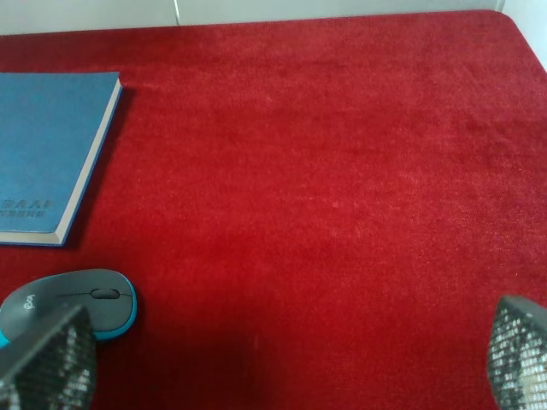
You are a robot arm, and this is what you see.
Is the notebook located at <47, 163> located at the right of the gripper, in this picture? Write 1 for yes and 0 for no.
0
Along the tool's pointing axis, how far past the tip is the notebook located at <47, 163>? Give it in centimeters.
34.6 cm
